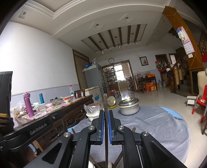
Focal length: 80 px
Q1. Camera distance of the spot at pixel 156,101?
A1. Approx. 212cm

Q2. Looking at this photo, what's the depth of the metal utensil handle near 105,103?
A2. Approx. 12cm

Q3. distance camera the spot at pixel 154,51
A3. Approx. 384cm

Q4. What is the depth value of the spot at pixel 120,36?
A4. Approx. 279cm

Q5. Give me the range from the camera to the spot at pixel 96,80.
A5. Approx. 317cm

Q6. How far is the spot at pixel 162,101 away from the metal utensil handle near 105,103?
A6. Approx. 260cm

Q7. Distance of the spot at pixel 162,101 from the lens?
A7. Approx. 197cm

